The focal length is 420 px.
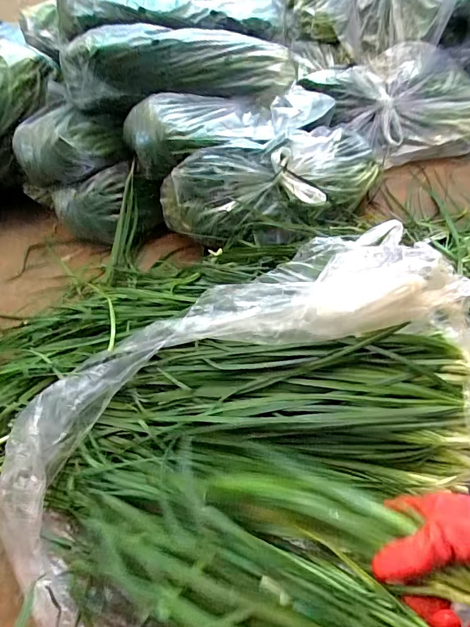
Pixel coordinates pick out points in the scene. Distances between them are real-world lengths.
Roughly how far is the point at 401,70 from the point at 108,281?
31.61 inches

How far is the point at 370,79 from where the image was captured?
944 mm

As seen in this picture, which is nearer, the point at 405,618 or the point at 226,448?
the point at 405,618

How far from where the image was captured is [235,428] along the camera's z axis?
0.48 metres

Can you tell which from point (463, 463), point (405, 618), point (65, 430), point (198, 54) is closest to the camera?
point (405, 618)

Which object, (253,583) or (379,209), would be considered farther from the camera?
(379,209)

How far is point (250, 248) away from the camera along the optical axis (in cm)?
72.4

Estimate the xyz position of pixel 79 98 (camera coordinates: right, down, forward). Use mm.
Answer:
(-298, -413, 795)

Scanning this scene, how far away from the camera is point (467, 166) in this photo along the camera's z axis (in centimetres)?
94.3

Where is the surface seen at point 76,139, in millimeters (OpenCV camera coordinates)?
(-289, -318, 757)

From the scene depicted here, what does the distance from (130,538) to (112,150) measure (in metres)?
0.67

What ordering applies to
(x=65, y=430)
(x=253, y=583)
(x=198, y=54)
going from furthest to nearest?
1. (x=198, y=54)
2. (x=65, y=430)
3. (x=253, y=583)

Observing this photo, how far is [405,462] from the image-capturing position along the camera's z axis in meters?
0.45

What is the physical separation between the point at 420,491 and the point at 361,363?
0.470 feet

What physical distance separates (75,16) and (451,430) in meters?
0.89

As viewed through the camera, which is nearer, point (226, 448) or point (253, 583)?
point (253, 583)

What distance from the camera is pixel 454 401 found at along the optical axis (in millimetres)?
448

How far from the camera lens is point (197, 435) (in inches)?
19.29

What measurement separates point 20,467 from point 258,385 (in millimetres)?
279

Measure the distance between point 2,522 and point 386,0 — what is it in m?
1.23

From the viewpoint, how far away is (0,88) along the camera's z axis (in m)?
0.79

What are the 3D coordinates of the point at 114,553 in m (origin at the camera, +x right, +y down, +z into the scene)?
(-0.111, 0.221, 0.382)

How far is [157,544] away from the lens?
36.6 cm
